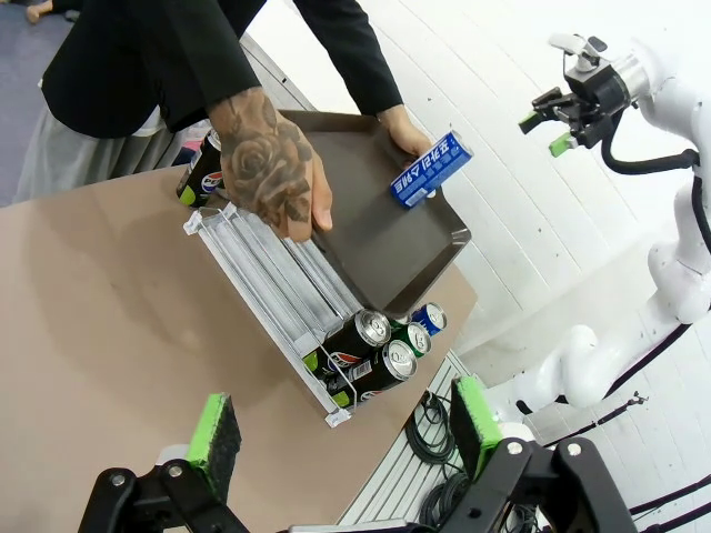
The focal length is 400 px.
### What distance separates the rack at (279,289) from the camera? Use m. Reply in plain English.
Seen from the camera, the rack at (279,289) lies at a depth of 0.64 m.

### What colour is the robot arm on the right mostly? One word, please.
White

### depth from camera for the spot at (656,183)
Use m. Reply in plain English.
Seen from the camera, the spot at (656,183) lies at a depth of 1.46 m.

### What is the distance between the camera and the spot at (482,279)? Use m. Reply in plain English.
Measured from the camera, the spot at (482,279) is 2.10 m away.

### Has the spot at (156,374) got more than 0.8 m of space between it and the camera? Write 1 for yes and 0 for no.
0

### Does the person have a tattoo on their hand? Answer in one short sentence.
Yes, there is a rose tattoo on the back of one hand.

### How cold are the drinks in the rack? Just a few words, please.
Can't tell from a photo.

